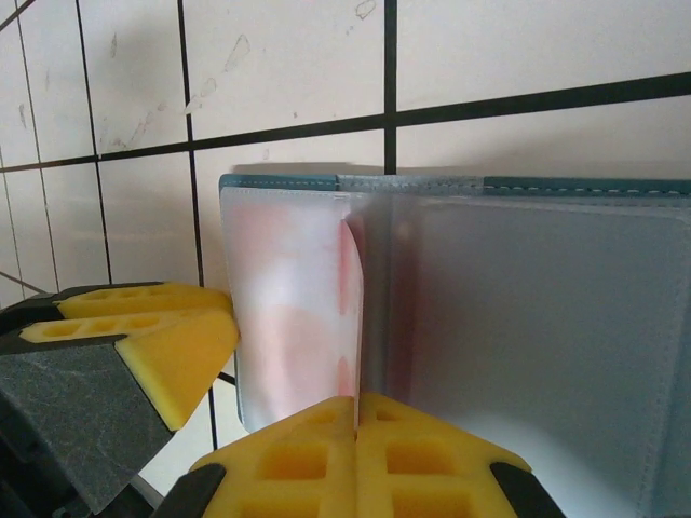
| distant one of the spot at pixel (143,492), the spot at pixel (131,342) | The spot at pixel (143,492). |
| depth order the spot at pixel (354,477) vs the spot at pixel (650,360) - farther | The spot at pixel (650,360). |
| distance from camera to the spot at pixel (574,254) | 0.089 m. |
| more remote of the spot at pixel (178,406) and the spot at pixel (534,126) | The spot at pixel (178,406). |
